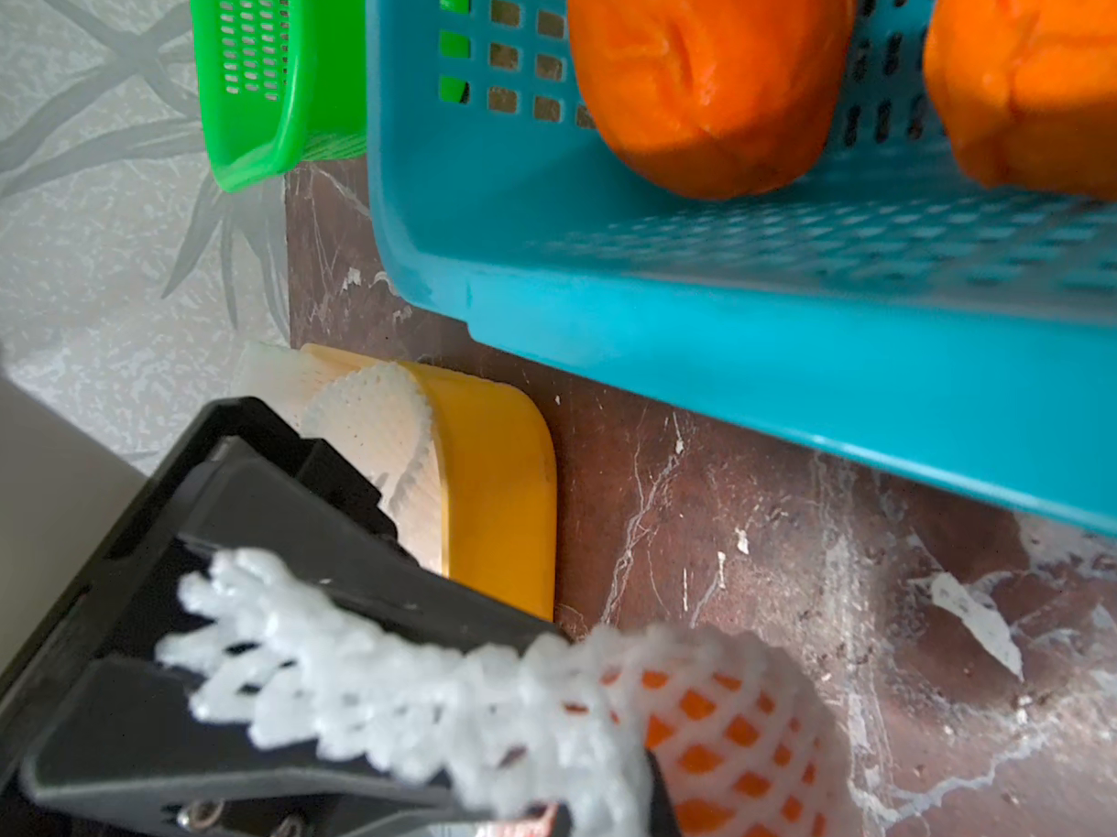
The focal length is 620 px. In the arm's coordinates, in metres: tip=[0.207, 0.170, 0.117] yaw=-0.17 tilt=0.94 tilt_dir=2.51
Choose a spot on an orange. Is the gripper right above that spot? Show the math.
Orange: at (739, 770)
Spot straight below the gripper: (937, 598)
Gap right in the picture ≈ 0.011 m (as if seen from straight overhead; perspective puts the point's pixel left of the landing spot)
Gap up in the picture ≈ -0.001 m
Picture right, in the arm's axes = (cos(yaw), sin(yaw)) = (cos(-0.17), sin(-0.17)) = (0.986, -0.169)
Picture up, in the arm's axes = (-sin(yaw), cos(yaw)) = (0.169, 0.986)
Move = gap right · picture right + gap up · picture up = 0.011 · (0.986, -0.169) + (-0.001) · (0.169, 0.986) = (0.011, -0.003) m
Target = tip + move = (0.207, 0.170) + (0.011, -0.003) = (0.218, 0.167) m
Distance to move = √(0.011² + (-0.003)²) = 0.011 m
Lined up (within 0.02 m)? 0.011 < 0.02, so yes
